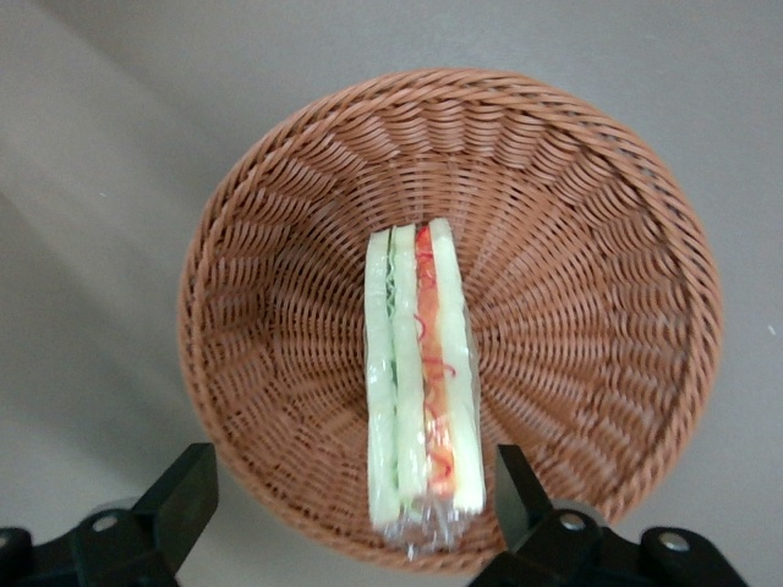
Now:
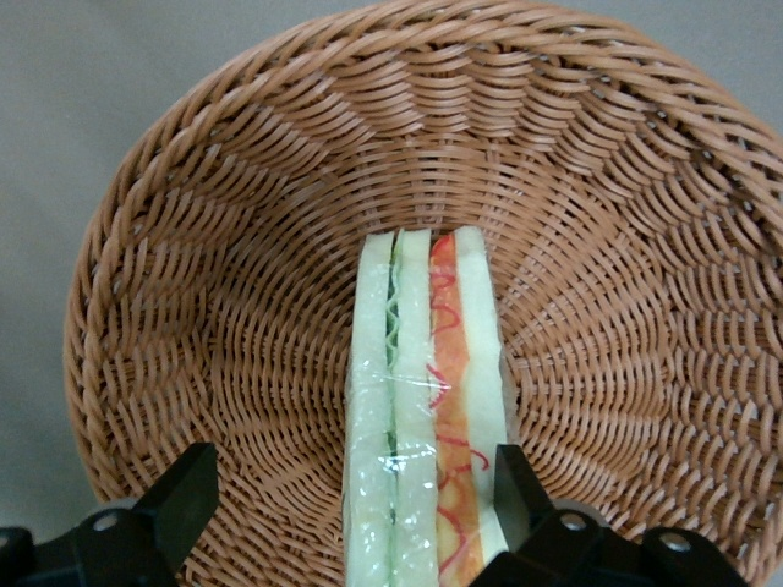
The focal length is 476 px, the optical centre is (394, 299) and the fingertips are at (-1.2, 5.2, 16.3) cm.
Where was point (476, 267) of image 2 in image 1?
[445, 246]
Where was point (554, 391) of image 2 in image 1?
[523, 329]
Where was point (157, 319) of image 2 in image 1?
[234, 314]
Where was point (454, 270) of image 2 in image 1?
[431, 250]
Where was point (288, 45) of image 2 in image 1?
[302, 118]
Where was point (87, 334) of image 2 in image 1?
[193, 327]
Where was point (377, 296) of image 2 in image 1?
[379, 275]
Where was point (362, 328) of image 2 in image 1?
[371, 299]
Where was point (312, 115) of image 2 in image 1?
[323, 158]
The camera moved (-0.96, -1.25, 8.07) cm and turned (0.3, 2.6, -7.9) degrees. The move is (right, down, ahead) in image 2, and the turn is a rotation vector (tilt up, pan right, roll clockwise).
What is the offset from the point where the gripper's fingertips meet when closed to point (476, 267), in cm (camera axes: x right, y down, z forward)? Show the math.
In image 1: (445, 246)
Lens distortion: small
With the camera's turn undone = (445, 246) rotated by (-0.3, -2.6, 7.9) degrees = (430, 255)
Parallax in x = 430 - 476 = -46 px
Pixels from centre = 430 - 394 = 36 px
Depth = (focal length * move right - pixels from centre * move ahead) / parallax = (476 * (-0.96) - 36 * 8.07) / (-46) = (-456.96 - 290.52) / (-46) = -747.48 / (-46) = 16.2 cm
Right of the camera = (x - centre x) * depth / focal length = (476 - 394) * 16.2 / 476 = 2.8 cm
Down from the camera = (y - centre y) * depth / focal length = (267 - 299) * 16.2 / 476 = -1.1 cm
Offset = (right, down, depth) - fingertips = (2.8, -1.1, 16.2) - (-1.2, 5.2, 16.3) = (4.0, -6.3, -0.1) cm
Between the fingers? no
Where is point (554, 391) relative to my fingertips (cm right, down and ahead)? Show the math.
In image 1: (523, 329)
Lens distortion: small
With the camera's turn undone = (523, 329) rotated by (-0.3, -2.6, 7.9) degrees = (495, 347)
Parallax in x = 495 - 554 = -59 px
Pixels from centre = 495 - 394 = 101 px
Depth = (focal length * move right - pixels from centre * move ahead) / parallax = (476 * (-0.96) - 101 * 8.07) / (-59) = (-456.96 - 815.07) / (-59) = -1272.03 / (-59) = 21.6 cm
Right of the camera = (x - centre x) * depth / focal length = (554 - 394) * 21.6 / 476 = 7.3 cm
Down from the camera = (y - centre y) * depth / focal length = (391 - 299) * 21.6 / 476 = 4.2 cm
Offset = (right, down, depth) - fingertips = (7.3, 4.2, 21.6) - (-1.2, 5.2, 16.3) = (8.5, -1.0, 5.3) cm
Between the fingers? no
